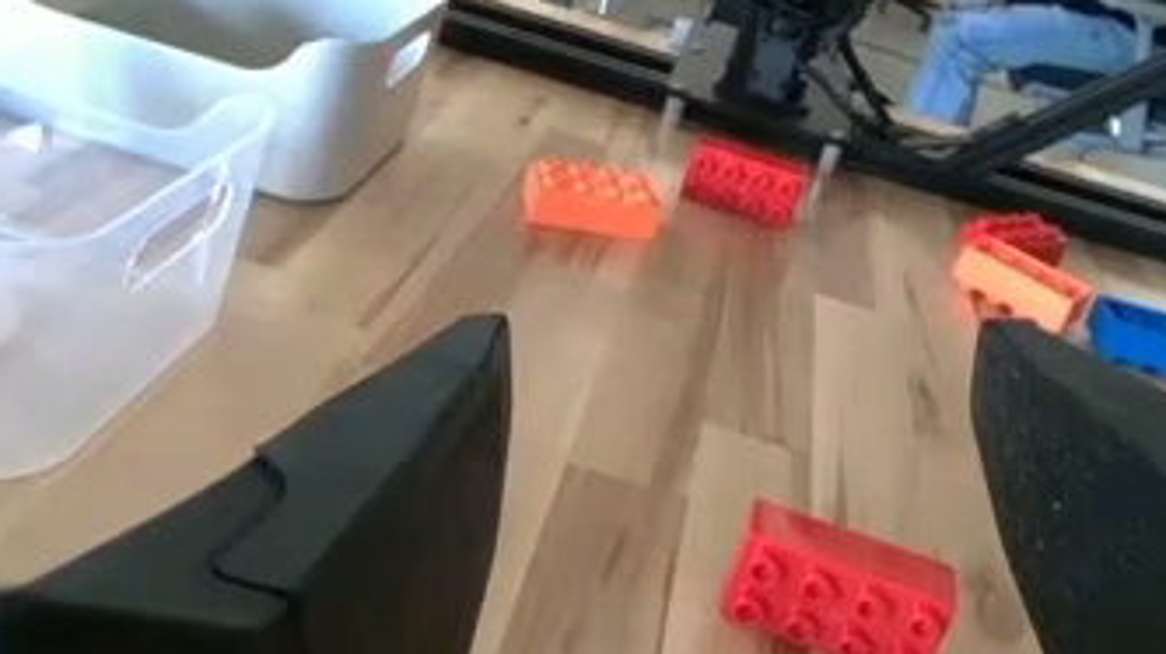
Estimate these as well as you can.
Question: Report the depth value at the red block.
Answer: 323 mm

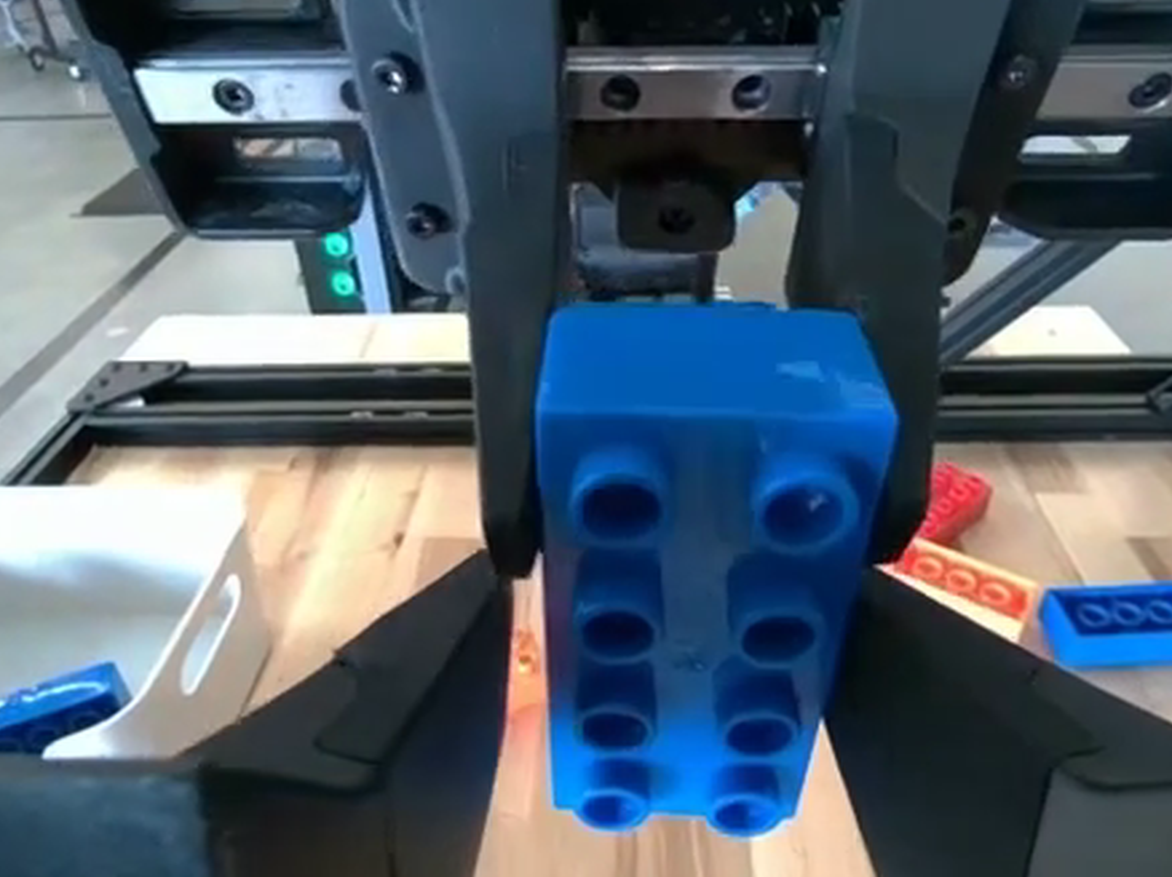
Question: Report the depth value at the block.
Answer: 86 mm

